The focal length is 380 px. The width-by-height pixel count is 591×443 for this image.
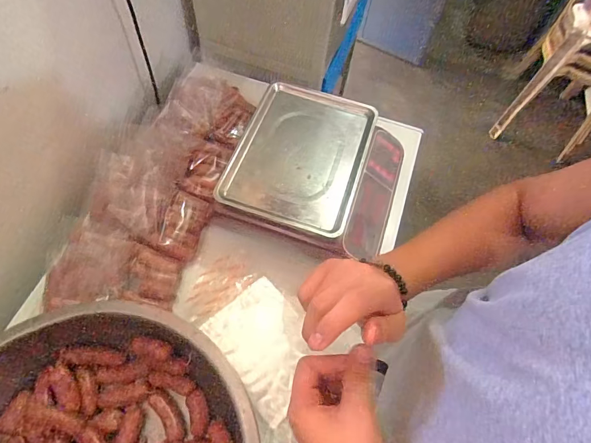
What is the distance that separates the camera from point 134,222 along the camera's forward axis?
2.232 ft

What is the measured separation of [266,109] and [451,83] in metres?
1.791

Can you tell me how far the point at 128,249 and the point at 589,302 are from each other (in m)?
0.629

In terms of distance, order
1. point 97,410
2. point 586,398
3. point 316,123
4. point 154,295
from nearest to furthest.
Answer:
point 586,398, point 97,410, point 154,295, point 316,123

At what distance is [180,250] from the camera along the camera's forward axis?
70.1 cm

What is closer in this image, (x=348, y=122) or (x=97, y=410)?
(x=97, y=410)

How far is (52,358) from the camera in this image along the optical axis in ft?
1.888

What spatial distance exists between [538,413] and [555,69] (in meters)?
1.950

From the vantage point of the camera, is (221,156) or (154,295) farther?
(221,156)

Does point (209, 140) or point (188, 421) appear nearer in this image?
point (188, 421)

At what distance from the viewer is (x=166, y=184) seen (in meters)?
0.728

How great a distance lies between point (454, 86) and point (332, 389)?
2.221 meters

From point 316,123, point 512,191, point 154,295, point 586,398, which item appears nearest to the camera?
point 586,398

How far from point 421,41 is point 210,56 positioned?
1.508 metres

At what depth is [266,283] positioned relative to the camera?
2.327 feet

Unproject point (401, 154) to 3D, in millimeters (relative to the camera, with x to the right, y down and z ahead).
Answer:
(232, -146, 827)

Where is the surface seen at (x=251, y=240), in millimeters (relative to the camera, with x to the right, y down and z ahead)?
(-86, 38, 744)

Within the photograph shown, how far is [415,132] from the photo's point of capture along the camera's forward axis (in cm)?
92.1

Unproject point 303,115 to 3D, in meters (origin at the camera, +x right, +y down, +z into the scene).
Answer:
(0.017, -0.218, 0.777)

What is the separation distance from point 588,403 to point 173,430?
0.548 m

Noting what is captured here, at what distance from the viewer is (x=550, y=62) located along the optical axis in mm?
1661

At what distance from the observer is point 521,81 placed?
2086 mm

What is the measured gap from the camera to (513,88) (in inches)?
83.63
